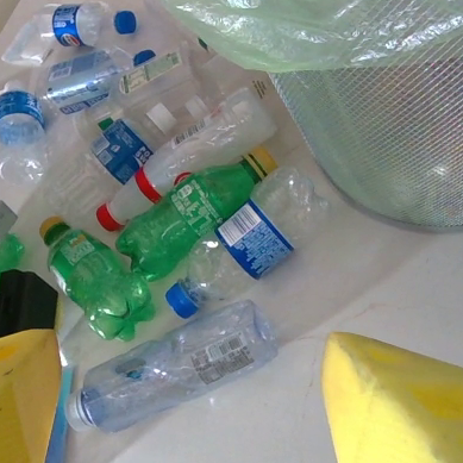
Which should a helper touch first if told to work through the objects from left to right in this photo, the green bottle near (x=113, y=299) or the yellow cap near (x=260, y=157)?
A: the green bottle B: the yellow cap
A
If the yellow cap near (x=260, y=157) and the green bottle near (x=113, y=299) traded places, would the yellow cap near (x=260, y=157) then be on the right or left of the green bottle near (x=113, y=299) in the photo?
A: right B: left
B
Using the usual image convention with the origin at the top-left corner, which has a smaller row index: the green bottle near (x=113, y=299) or the yellow cap near (x=260, y=157)?
A: the green bottle B: the yellow cap
B
